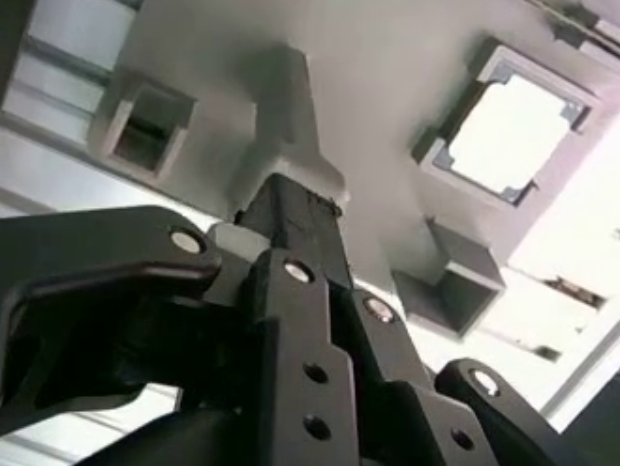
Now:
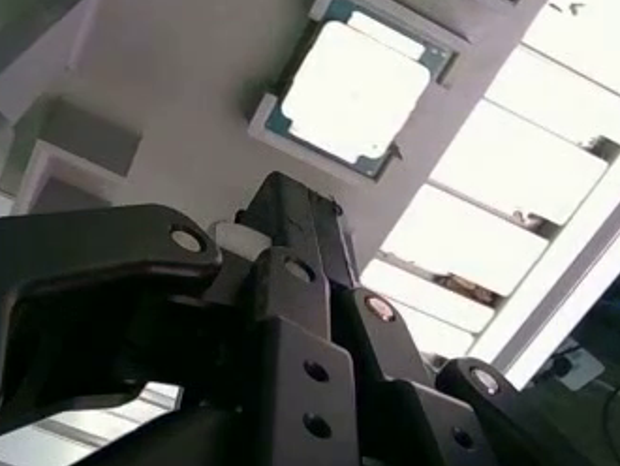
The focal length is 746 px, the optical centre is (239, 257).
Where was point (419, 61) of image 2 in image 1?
[561, 114]
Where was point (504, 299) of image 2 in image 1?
[604, 300]
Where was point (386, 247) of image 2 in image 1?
[512, 258]
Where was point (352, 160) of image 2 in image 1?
[499, 190]
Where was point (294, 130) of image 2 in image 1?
[455, 167]
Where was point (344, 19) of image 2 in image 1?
[504, 81]
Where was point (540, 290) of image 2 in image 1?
out of view
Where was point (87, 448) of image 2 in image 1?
hidden
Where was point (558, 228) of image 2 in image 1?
out of view
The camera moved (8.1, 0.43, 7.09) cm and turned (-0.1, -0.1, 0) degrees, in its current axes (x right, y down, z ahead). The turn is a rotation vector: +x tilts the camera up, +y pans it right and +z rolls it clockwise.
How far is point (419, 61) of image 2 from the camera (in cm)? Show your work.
Match in image 1: (561, 114)
Lens distortion: small
Corrected for the turn = (561, 114) rotated by (0.1, 0.1, 0) degrees = (563, 113)
Parallax in x = 563 - 419 = 144 px
Pixels from centre = 563 - 239 = 324 px
Depth = (focal length * move right - pixels from centre * move ahead) / parallax = (746 * 8.1 - 324 * 7.09) / 144 = (6042.6 - 2297.16) / 144 = 3745.44 / 144 = 26.0 cm
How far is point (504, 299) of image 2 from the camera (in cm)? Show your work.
Match in image 1: (604, 300)
Lens distortion: small
Corrected for the turn = (604, 300) rotated by (0.1, 0.1, 0) degrees = (606, 299)
Parallax in x = 606 - 504 = 102 px
Pixels from centre = 606 - 239 = 367 px
Depth = (focal length * move right - pixels from centre * move ahead) / parallax = (746 * 8.1 - 367 * 7.09) / 102 = (6042.6 - 2602.03) / 102 = 3440.57 / 102 = 33.7 cm
